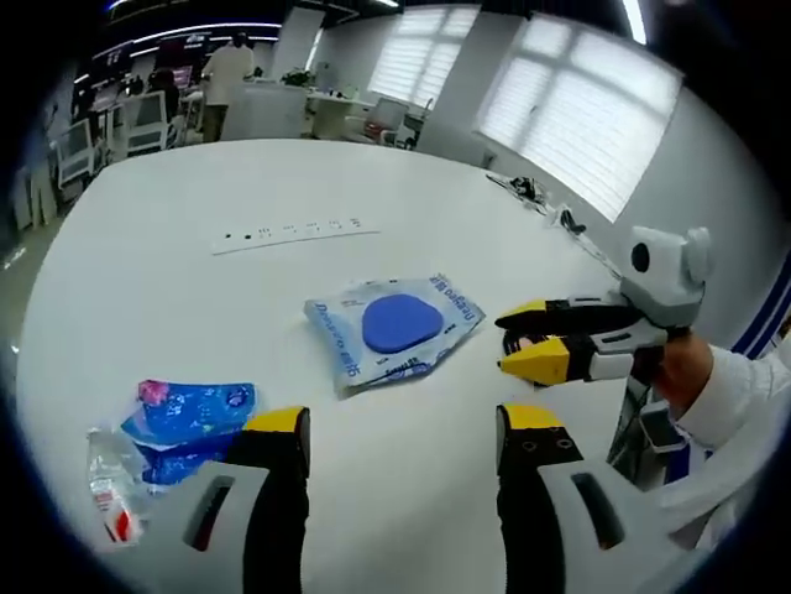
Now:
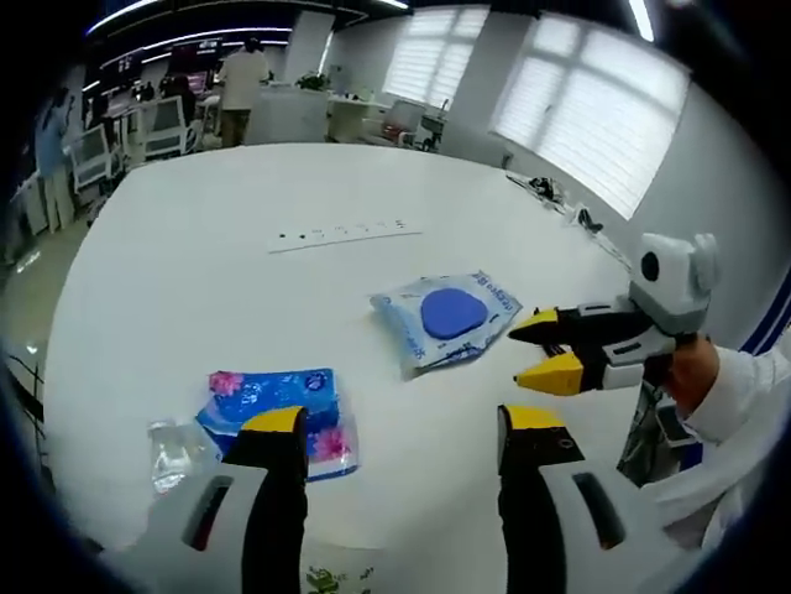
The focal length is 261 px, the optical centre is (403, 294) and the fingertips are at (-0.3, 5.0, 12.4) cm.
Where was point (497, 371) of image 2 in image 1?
[453, 386]
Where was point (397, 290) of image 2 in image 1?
[340, 295]
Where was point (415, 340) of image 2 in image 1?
[351, 355]
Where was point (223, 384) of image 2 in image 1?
[151, 394]
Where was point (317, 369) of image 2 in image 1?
[239, 383]
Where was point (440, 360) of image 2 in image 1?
[378, 378]
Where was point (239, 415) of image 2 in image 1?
[164, 426]
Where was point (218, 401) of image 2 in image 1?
[146, 410]
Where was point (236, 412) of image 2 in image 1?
[161, 423]
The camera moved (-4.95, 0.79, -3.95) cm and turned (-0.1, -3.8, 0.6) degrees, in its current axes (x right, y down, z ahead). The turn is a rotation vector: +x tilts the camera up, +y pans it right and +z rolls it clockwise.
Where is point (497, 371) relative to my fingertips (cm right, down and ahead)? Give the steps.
Same point in image 1: (453, 386)
Lens distortion: too large to triangulate
Depth by eye ≈ 31.9 cm
Right of the camera ≈ 12.5 cm
Down from the camera ≈ 10.2 cm
From the fingertips = (right, down, depth) − fingertips = (12.5, 10.2, 31.9) − (-0.3, 5.0, 12.4) = (12.8, 5.2, 19.5) cm
Between the fingers? no
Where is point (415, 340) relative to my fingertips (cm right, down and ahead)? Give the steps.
Same point in image 1: (351, 355)
Lens distortion: small
Without the rotation = (351, 355) rotated by (0.1, 3.8, -0.6) degrees = (369, 354)
Shift in x = 369 − 415 = -46 px
Pixels from centre = 369 − 403 = -34 px
Depth = (focal length × move right − pixels from centre × move ahead) ÷ shift = (261 × (-4.95) − (-34) × (-3.95)) ÷ (-46) = (-1291.95 − 134.3) ÷ (-46) = -1426.25 ÷ (-46) = 31.0 cm
Right of the camera = (x − centre x) × depth ÷ focal length = (415 − 403) × 31.0 ÷ 261 = 1.4 cm
Down from the camera = (y − centre y) × depth ÷ focal length = (340 − 294) × 31.0 ÷ 261 = 5.5 cm
From the fingertips = (right, down, depth) − fingertips = (1.4, 5.5, 31.0) − (-0.3, 5.0, 12.4) = (1.7, 0.5, 18.6) cm
Between the fingers? no
